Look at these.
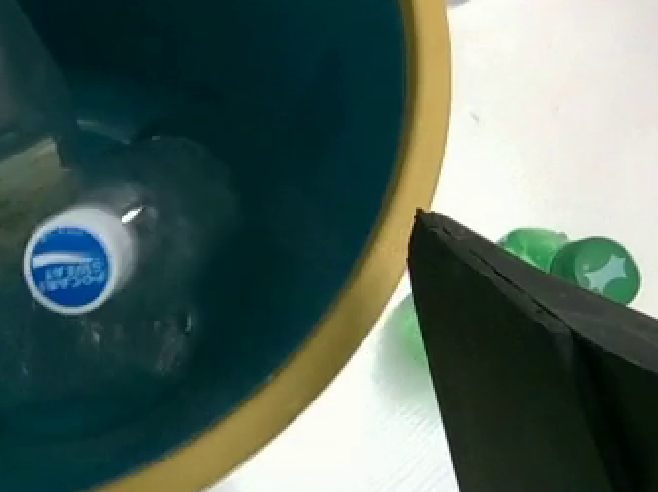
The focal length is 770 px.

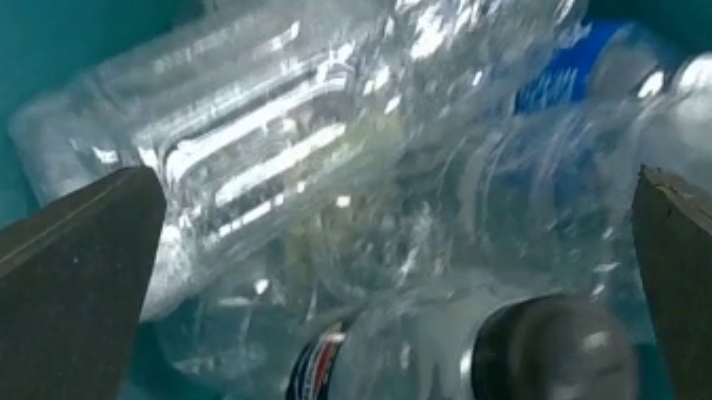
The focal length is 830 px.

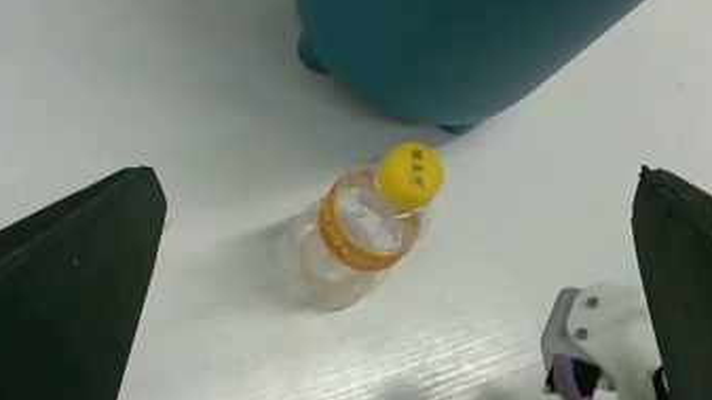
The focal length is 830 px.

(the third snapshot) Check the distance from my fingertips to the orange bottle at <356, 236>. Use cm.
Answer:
Around 31.2 centimetres.
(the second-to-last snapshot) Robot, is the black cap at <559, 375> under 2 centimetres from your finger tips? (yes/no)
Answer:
No.
